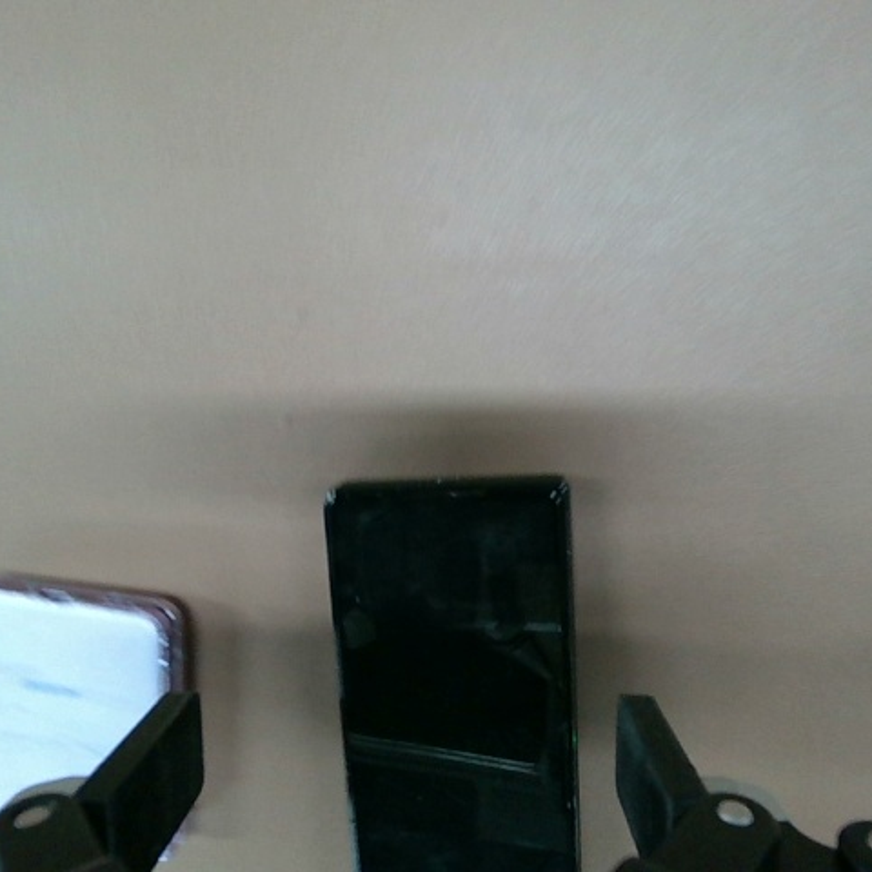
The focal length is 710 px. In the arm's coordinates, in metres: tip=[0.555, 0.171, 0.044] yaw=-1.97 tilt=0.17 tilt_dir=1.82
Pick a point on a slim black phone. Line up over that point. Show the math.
Slim black phone: pixel (449, 665)
Spot straight below the gripper: (430, 651)
Gap right in the picture ~ 0.005 m
Gap up in the picture ~ -0.003 m
Picture right, in the arm's axes = (cos(yaw), sin(yaw)) = (cos(-1.97), sin(-1.97)) = (-0.389, -0.921)
Picture up, in the arm's axes = (-sin(yaw), cos(yaw)) = (0.921, -0.389)
Move = gap right * picture right + gap up * picture up = 0.005 * (-0.389, -0.921) + (-0.003) * (0.921, -0.389) = (-0.005, -0.003) m
New position = tip + move = (0.555, 0.171) + (-0.005, -0.003) = (0.550, 0.168) m
Distance to move = sqrt((-0.005)**2 + (-0.003)**2) = 0.006 m
Lined up before moving (within 0.02 m)? 0.006 < 0.02, so yes
